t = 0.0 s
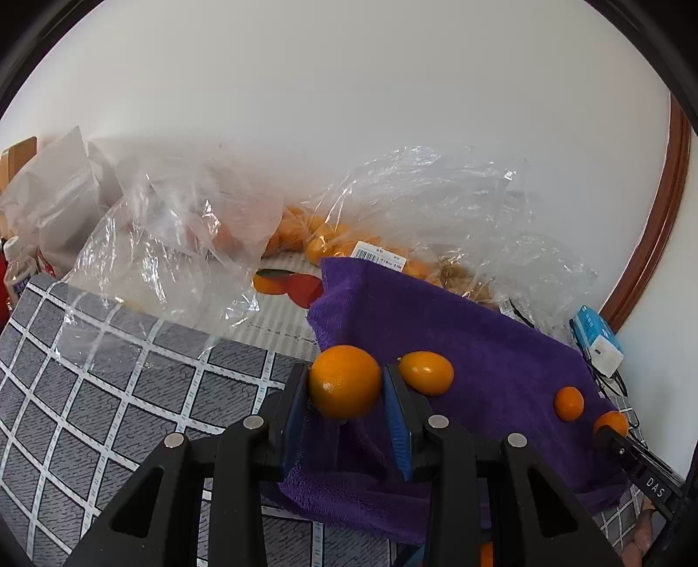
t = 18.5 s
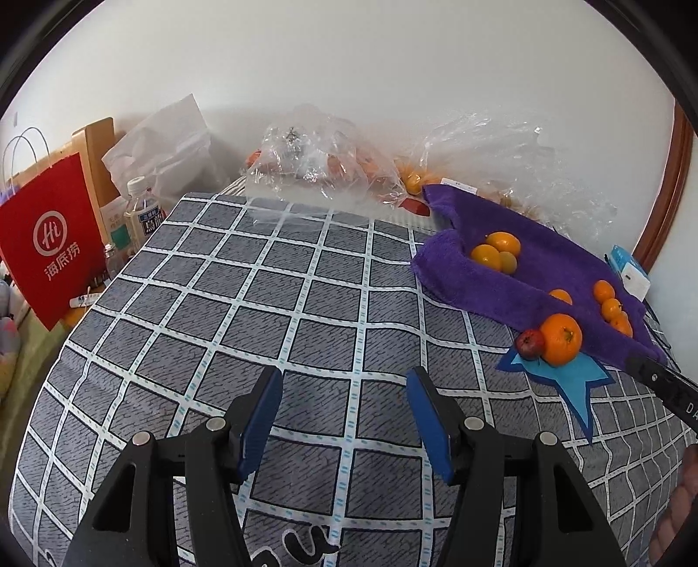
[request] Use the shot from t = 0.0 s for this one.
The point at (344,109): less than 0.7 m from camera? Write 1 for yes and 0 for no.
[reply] 1
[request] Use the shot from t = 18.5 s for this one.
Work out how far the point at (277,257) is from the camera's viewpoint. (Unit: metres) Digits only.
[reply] 0.21
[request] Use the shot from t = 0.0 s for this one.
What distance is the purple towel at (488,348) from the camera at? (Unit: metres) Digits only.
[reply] 0.26
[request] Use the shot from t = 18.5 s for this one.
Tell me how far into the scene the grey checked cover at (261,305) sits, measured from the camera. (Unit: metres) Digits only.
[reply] 0.17
